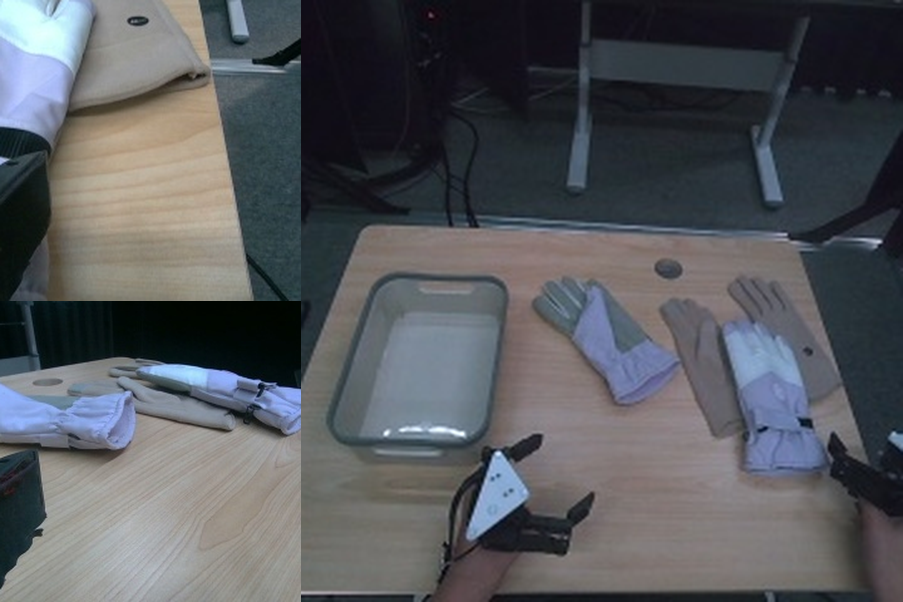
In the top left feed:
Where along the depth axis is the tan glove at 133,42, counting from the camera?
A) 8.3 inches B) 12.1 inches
A) 8.3 inches
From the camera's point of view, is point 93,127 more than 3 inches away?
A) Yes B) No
A) Yes
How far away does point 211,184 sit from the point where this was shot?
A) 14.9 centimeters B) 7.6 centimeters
A) 14.9 centimeters
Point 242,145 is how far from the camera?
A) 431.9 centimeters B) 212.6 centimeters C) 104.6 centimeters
C) 104.6 centimeters
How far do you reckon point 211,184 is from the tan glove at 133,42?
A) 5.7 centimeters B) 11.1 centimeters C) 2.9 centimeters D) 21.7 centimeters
B) 11.1 centimeters
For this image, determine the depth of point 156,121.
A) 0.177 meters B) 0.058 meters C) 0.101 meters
A) 0.177 meters
